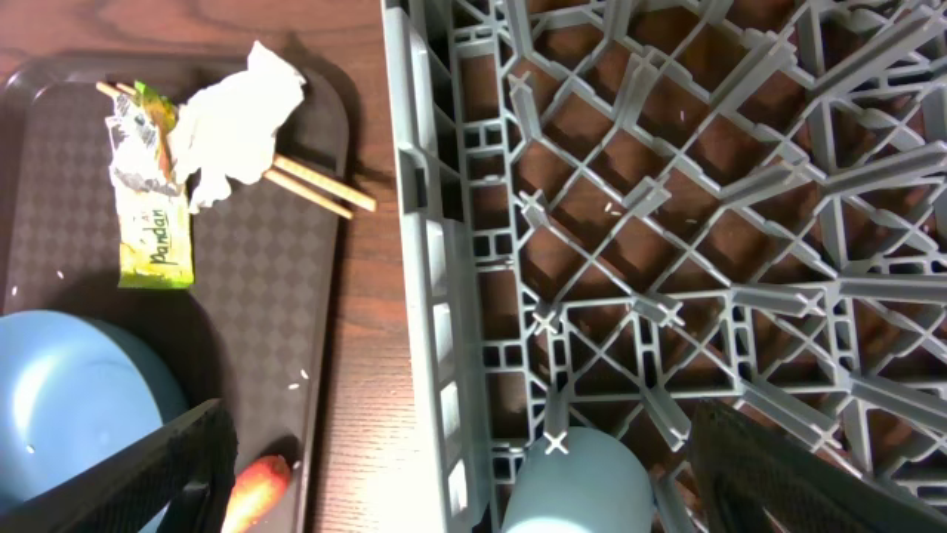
<question>I need to line up with the light-blue cup. How far sideways? I need it in centimetres.</question>
<answer>Right 4.9cm</answer>
<question>up/down in my cam frame to face the light-blue cup</question>
<answer>Down</answer>
<question>how far till the fingertips are even with the light-blue cup
I need it in centimetres.</question>
<answer>About 8.5cm</answer>
